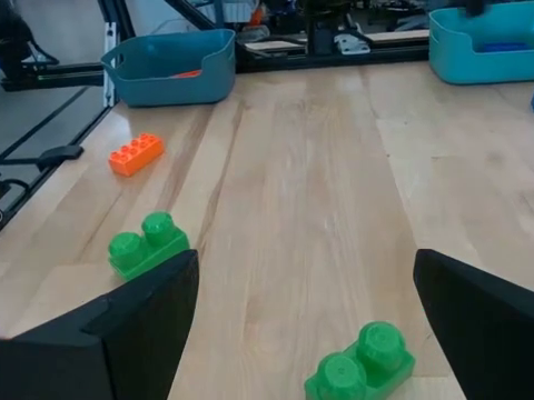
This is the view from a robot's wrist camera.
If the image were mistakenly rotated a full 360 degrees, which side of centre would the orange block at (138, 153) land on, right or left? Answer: left
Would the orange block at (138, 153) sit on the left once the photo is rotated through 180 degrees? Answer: no
